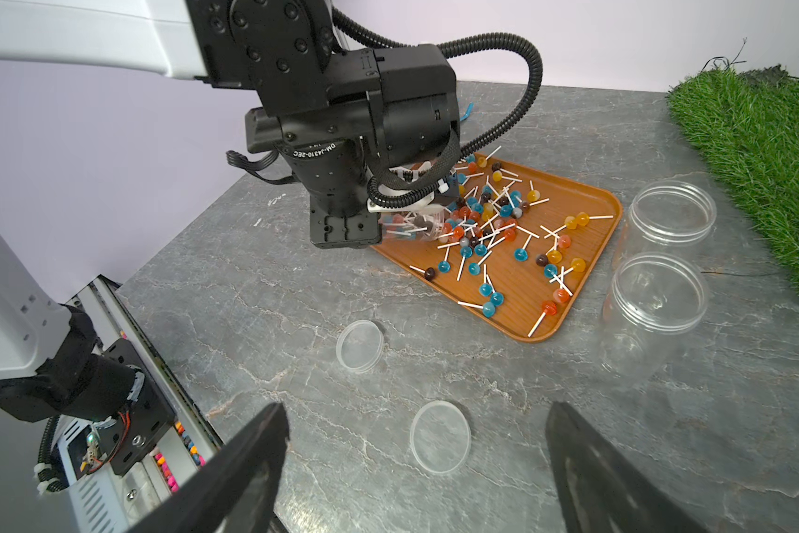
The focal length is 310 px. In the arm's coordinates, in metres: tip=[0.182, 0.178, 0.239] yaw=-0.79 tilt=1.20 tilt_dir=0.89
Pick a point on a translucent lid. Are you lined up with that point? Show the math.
Translucent lid: at (441, 432)
Spot straight below the gripper: (487, 498)
Offset right in the image ≈ -0.036 m
Offset up in the image ≈ 0.047 m
Image right, in the arm's axes = (cos(yaw), sin(yaw)) = (cos(-0.79), sin(-0.79)) = (0.704, -0.710)
Image up, in the arm's axes = (-sin(yaw), cos(yaw)) = (0.710, 0.704)
Move = offset right × image right + offset up × image up = -0.036 × (0.704, -0.710) + 0.047 × (0.710, 0.704) = (0.008, 0.059) m
New position = tip + move = (0.182, 0.178) + (0.008, 0.059) = (0.190, 0.237) m
Distance to move = √(0.008² + 0.059²) = 0.060 m
Lined up (within 0.02 m)? 0.060 ≥ 0.02, so no
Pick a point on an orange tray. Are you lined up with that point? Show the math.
Orange tray: at (519, 279)
Spot straight below the gripper: (487, 498)
Offset right in the image ≈ 0.066 m
Offset up in the image ≈ 0.190 m
Image right, in the arm's axes = (cos(yaw), sin(yaw)) = (cos(-0.79), sin(-0.79)) = (0.704, -0.710)
Image up, in the arm's axes = (-sin(yaw), cos(yaw)) = (0.710, 0.704)
Move = offset right × image right + offset up × image up = 0.066 × (0.704, -0.710) + 0.190 × (0.710, 0.704) = (0.181, 0.087) m
New position = tip + move = (0.182, 0.178) + (0.181, 0.087) = (0.363, 0.265) m
Distance to move = √(0.181² + 0.087²) = 0.201 m
Lined up (within 0.02 m)? 0.201 ≥ 0.02, so no
